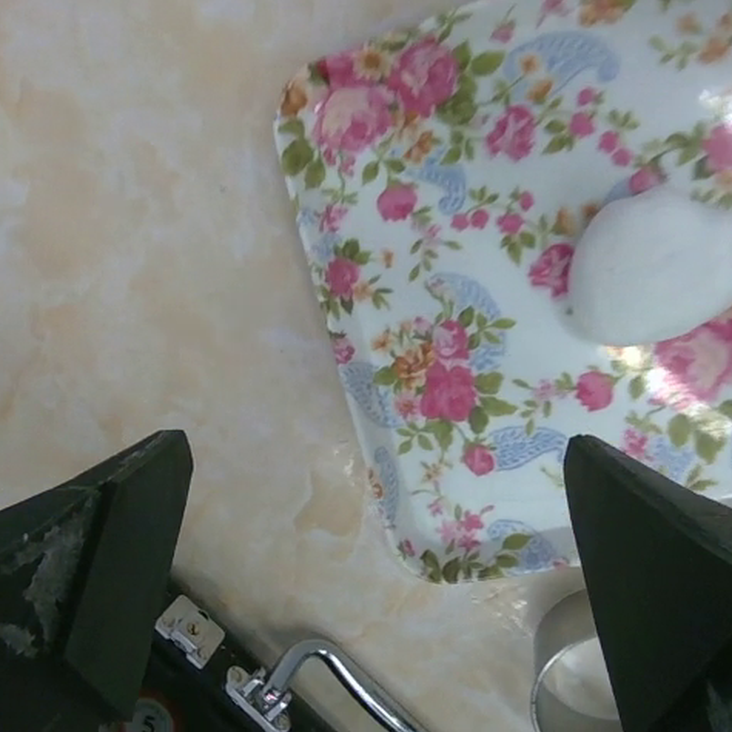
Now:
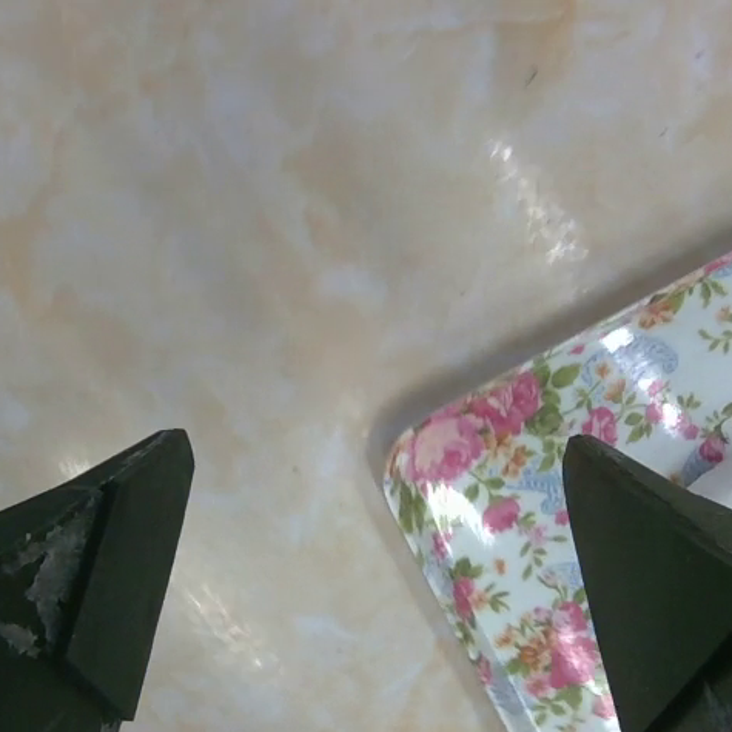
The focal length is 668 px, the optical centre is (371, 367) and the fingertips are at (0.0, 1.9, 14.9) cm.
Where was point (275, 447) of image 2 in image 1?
[202, 171]
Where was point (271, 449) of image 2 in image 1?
[200, 172]
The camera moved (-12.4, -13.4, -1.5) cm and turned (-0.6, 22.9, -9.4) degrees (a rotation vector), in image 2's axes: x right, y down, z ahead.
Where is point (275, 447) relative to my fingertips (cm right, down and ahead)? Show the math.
Same point in image 1: (202, 171)
Lens distortion: small
Without the rotation = (202, 171) rotated by (0.6, -22.9, 9.4) degrees = (-87, 68)
Disparity in y = 68 - 447 = -379 px
Pixels from centre = 68 - 367 = -299 px
Depth = (focal length × move down - pixels from centre × move ahead) / disparity = (668 × (-13.4) - (-299) × (-1.5)) / (-379) = (-8951.2 - 448.5) / (-379) = -9399.7 / (-379) = 24.8 cm
Right of the camera = (x - centre x) × depth / focal length = (275 - 371) × 24.8 / 668 = -3.6 cm
Down from the camera = (y - centre y) × depth / focal length = (447 - 367) × 24.8 / 668 = 3.0 cm
Offset = (right, down, depth) - fingertips = (-3.6, 3.0, 24.8) - (0.0, 1.9, 14.9) = (-3.6, 1.1, 9.9) cm
Is that point where the fingertips would close? no
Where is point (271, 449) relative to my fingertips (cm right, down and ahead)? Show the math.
Same point in image 1: (200, 172)
Lens distortion: small
Without the rotation = (200, 172) rotated by (0.6, -22.9, 9.4) degrees = (-90, 68)
Disparity in y = 68 - 449 = -381 px
Pixels from centre = 68 - 367 = -299 px
Depth = (focal length × move down - pixels from centre × move ahead) / disparity = (668 × (-13.4) - (-299) × (-1.5)) / (-381) = (-8951.2 - 448.5) / (-381) = -9399.7 / (-381) = 24.7 cm
Right of the camera = (x - centre x) × depth / focal length = (271 - 371) × 24.7 / 668 = -3.7 cm
Down from the camera = (y - centre y) × depth / focal length = (449 - 367) × 24.7 / 668 = 3.0 cm
Offset = (right, down, depth) - fingertips = (-3.7, 3.0, 24.7) - (0.0, 1.9, 14.9) = (-3.7, 1.1, 9.8) cm
Is that point where the fingertips would close? no
